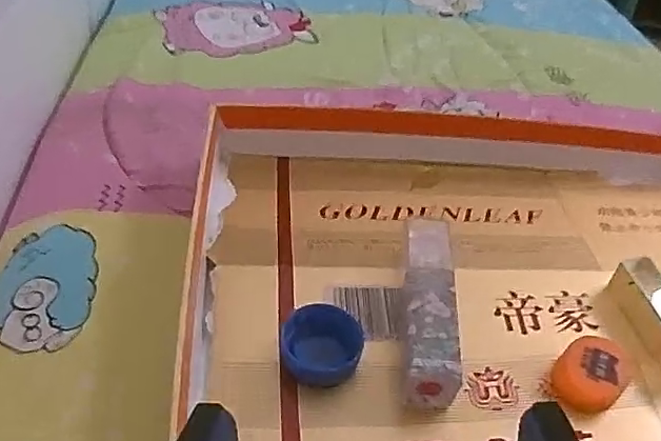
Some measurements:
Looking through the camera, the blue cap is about 242 mm away.
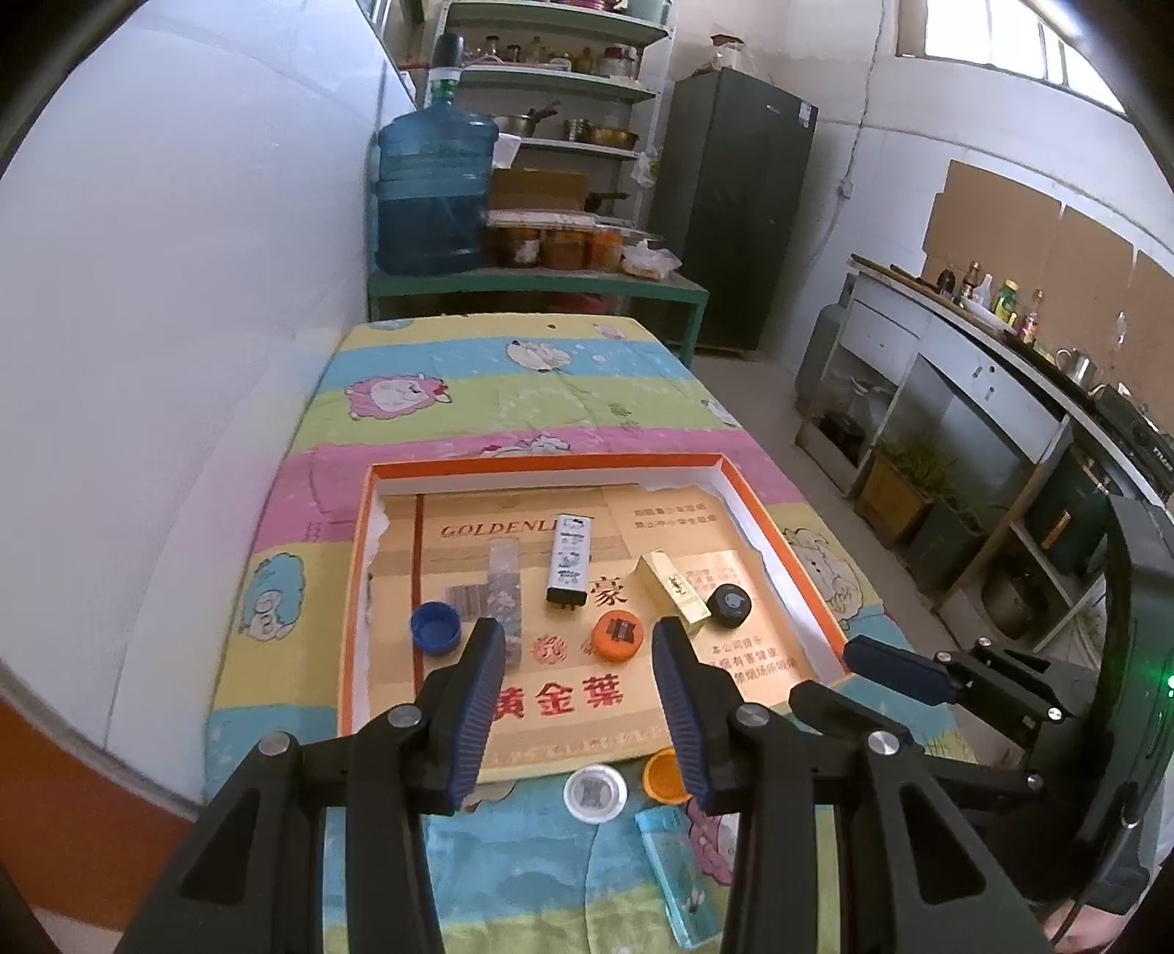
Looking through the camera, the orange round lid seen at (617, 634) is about 260 mm away.
